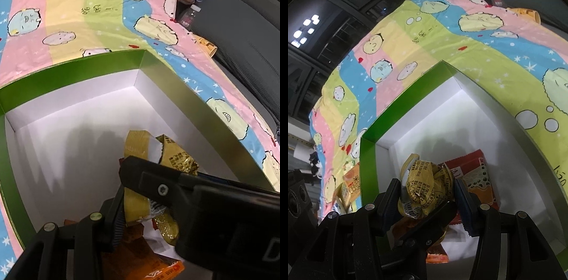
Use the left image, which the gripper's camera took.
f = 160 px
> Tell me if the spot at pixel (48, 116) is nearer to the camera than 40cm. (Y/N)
Y
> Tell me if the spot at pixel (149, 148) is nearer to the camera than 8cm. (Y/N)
N
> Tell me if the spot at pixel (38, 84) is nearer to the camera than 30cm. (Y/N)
Y
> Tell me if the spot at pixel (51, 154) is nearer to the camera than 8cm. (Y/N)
N
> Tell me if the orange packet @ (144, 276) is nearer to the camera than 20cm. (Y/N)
Y
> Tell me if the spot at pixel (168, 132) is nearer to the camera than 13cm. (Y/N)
N
